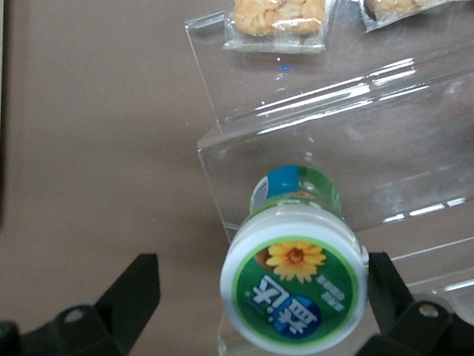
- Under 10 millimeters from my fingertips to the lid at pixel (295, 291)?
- No.
